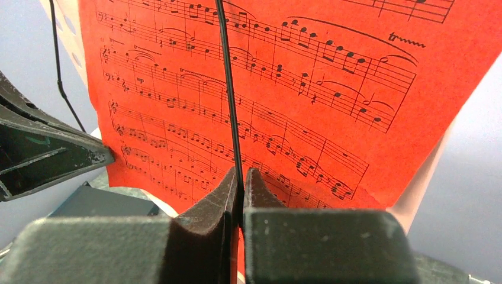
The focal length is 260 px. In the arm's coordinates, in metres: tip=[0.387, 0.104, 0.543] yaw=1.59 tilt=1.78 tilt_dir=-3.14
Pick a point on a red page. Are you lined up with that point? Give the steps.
Red page: pixel (296, 89)
Spot straight below the gripper: (245, 173)
Error right in the picture ≈ 0.028 m
Error up in the picture ≈ -0.003 m
Picture right, in the arm's axes = (cos(yaw), sin(yaw)) = (cos(1.59), sin(1.59)) = (-0.019, 1.000)
Picture up, in the arm's axes = (-sin(yaw), cos(yaw)) = (-1.000, -0.019)
Move = error right × picture right + error up × picture up = 0.028 × (-0.019, 1.000) + (-0.003) × (-1.000, -0.019) = (0.002, 0.028) m
Goal = tip + move = (0.387, 0.104) + (0.002, 0.028) = (0.389, 0.132) m
Length of the move = √(0.002² + 0.028²) = 0.028 m
Lined up (within 0.02 m)? 0.028 ≥ 0.02, so no
